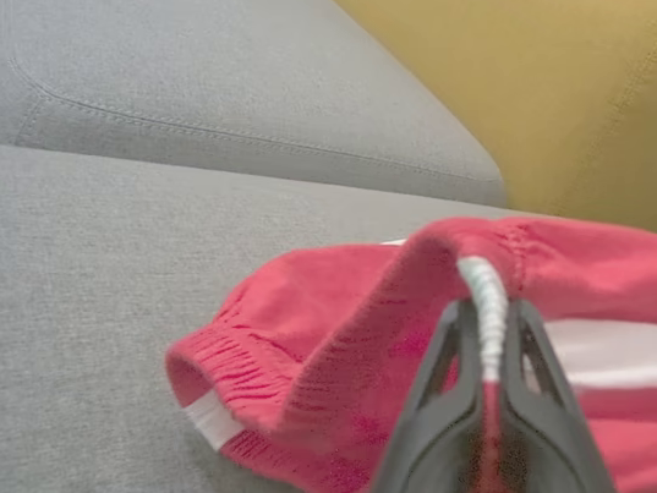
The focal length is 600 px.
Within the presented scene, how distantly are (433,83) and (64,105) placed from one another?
617 millimetres

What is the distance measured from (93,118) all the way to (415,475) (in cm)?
51.9

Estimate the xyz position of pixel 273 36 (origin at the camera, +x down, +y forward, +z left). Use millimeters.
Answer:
(-247, 750, 59)

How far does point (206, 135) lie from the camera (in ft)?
1.87

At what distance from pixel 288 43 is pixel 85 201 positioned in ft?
1.55

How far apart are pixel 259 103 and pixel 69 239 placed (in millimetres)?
344

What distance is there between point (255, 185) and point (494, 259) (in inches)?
12.83

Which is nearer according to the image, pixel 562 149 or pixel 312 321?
pixel 312 321

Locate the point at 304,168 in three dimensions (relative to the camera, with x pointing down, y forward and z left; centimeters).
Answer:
(-7.6, 61.4, 2.0)

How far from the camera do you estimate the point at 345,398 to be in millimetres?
144

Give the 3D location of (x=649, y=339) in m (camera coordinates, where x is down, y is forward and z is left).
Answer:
(0.019, 0.109, -0.064)

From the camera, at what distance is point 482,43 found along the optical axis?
903mm

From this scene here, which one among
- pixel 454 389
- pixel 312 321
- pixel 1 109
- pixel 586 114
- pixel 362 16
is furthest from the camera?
pixel 362 16

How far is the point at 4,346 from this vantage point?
0.780 ft

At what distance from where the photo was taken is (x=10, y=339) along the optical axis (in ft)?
0.79

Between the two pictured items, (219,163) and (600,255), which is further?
(219,163)

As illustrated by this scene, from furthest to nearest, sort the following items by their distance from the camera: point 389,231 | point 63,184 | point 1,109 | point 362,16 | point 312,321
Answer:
point 362,16 → point 1,109 → point 389,231 → point 63,184 → point 312,321

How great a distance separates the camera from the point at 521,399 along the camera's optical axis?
0.248 ft

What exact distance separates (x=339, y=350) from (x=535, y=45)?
0.79 meters

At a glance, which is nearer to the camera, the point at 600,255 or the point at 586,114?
the point at 600,255

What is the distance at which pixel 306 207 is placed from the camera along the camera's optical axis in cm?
40.5

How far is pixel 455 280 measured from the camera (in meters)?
0.11

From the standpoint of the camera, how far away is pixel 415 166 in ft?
2.21
